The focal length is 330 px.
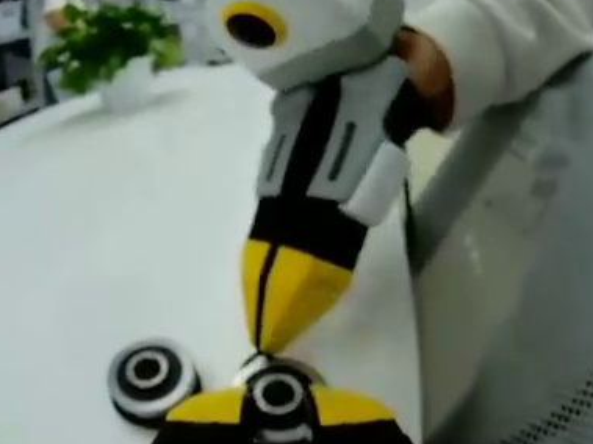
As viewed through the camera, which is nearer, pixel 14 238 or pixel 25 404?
pixel 25 404

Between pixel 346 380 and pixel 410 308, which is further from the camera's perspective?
pixel 410 308

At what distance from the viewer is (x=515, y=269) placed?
17.0 centimetres

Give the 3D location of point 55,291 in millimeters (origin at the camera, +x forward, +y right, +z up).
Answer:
(184, -168, -48)

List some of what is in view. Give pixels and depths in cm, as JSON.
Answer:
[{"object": "wheel", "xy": [279, 394], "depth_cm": 12.2}]

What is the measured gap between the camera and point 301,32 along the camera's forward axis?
116 millimetres

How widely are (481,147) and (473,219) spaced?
6.2cm

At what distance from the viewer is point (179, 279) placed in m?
0.21

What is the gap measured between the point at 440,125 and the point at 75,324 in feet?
0.83

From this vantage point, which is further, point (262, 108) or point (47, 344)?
point (262, 108)

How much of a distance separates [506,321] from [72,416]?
0.782ft

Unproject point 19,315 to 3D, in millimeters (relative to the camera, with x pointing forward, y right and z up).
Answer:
(160, -186, -62)

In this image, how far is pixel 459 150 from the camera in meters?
0.25

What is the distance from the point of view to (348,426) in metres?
0.08

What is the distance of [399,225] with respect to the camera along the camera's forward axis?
0.886 feet

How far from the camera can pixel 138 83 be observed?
691mm

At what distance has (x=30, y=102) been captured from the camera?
1716 millimetres

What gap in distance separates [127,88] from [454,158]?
0.73 meters
